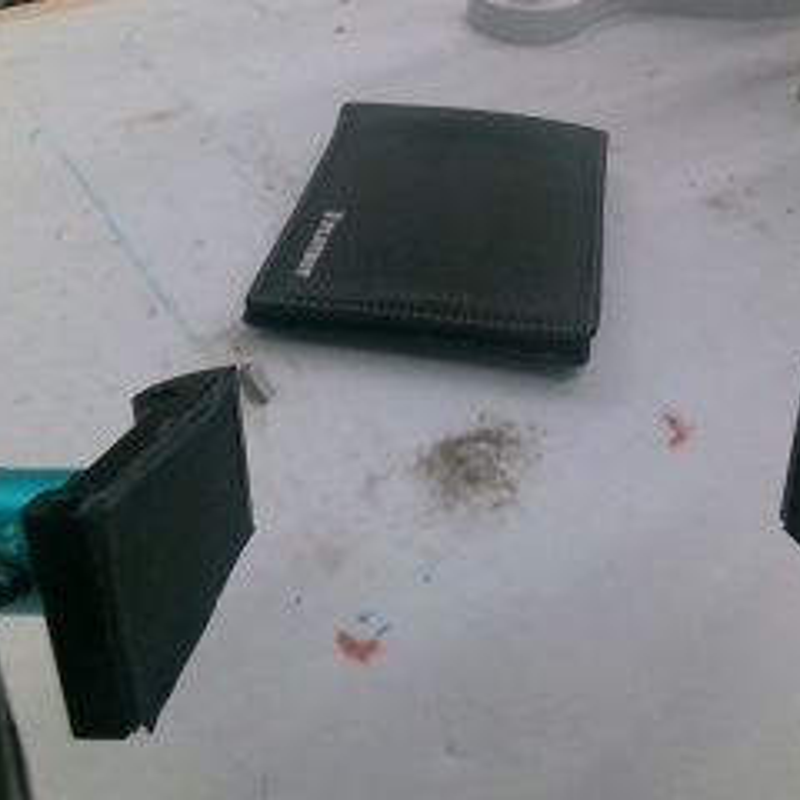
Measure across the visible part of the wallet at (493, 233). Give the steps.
Physical size ≈ 9.6 cm
Edges: (298, 209), (602, 247)
Size in the image = √((602 − 298)² + (247 − 209)²) = 306 px
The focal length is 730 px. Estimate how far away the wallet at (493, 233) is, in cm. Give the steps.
Depth = focal length × physical size / size in the image = 730 × 9.6 / 306 = 22.9 cm
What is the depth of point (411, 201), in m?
0.234
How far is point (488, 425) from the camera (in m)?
0.194
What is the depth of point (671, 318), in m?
0.223
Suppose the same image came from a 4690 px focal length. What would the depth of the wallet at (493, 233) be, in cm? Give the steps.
Depth = focal length × physical size / size in the image = 4690 × 9.6 / 306 = 147.1 cm
